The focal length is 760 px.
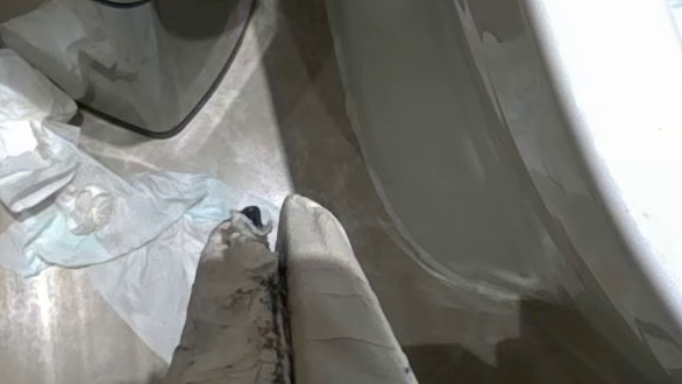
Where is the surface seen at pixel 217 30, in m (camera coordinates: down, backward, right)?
(-0.133, -0.643, -0.105)

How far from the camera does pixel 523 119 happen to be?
0.30 metres

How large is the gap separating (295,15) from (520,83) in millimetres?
526

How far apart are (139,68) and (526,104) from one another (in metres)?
0.34

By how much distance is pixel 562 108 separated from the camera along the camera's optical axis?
277 millimetres

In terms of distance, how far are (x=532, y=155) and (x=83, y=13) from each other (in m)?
0.28

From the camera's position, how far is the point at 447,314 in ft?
2.44

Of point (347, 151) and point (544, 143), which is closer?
point (544, 143)

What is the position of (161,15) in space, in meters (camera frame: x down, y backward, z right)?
(-0.108, -0.469, -0.111)

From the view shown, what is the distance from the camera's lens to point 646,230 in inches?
10.67

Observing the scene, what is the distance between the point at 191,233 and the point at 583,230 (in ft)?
1.52

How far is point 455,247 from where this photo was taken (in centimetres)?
70.6

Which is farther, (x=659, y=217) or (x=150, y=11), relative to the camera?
(x=150, y=11)

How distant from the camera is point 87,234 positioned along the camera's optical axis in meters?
0.66

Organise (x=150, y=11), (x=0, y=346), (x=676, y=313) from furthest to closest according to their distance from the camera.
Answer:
(x=0, y=346)
(x=150, y=11)
(x=676, y=313)

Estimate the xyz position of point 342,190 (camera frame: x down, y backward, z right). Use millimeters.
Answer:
(0, -758, -1)

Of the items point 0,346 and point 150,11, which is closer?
point 150,11

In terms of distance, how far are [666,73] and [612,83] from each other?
18 mm

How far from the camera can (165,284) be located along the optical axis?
676mm

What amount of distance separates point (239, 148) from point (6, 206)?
0.752ft

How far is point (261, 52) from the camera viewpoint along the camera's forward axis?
0.78m

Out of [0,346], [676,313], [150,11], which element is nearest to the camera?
[676,313]

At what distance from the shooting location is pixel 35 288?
2.171 feet
